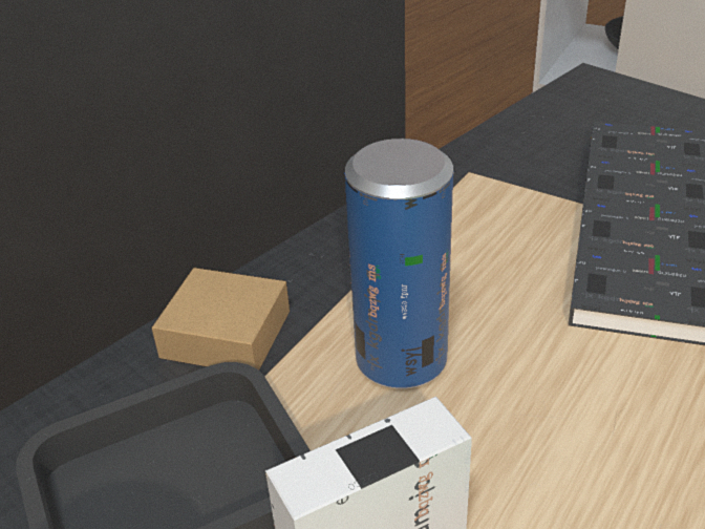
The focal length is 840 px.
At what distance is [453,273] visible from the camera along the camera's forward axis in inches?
21.91

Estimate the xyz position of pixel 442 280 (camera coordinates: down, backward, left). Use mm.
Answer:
(8, -436, -46)

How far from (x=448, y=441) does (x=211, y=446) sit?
14.8 centimetres

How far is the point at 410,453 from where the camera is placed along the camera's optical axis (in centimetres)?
34.8

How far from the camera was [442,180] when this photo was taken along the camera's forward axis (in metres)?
0.401

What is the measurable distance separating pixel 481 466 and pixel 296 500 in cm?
13.1

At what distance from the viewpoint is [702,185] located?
600 mm

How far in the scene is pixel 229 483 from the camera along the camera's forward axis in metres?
0.424

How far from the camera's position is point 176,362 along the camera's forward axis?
0.503 metres

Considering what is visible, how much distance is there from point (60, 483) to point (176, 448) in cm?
6.0

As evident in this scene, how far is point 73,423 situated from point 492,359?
9.19 inches

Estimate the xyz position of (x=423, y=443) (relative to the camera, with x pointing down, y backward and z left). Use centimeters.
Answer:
(7.4, -35.2, -2.9)

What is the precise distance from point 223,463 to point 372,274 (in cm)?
12.4

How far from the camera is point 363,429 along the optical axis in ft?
1.180

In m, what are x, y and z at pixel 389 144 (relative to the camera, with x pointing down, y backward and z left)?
(-0.060, -0.426, -0.019)

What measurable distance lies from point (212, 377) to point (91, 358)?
0.098m

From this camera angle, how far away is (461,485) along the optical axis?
0.371 metres

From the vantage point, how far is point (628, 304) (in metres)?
0.502
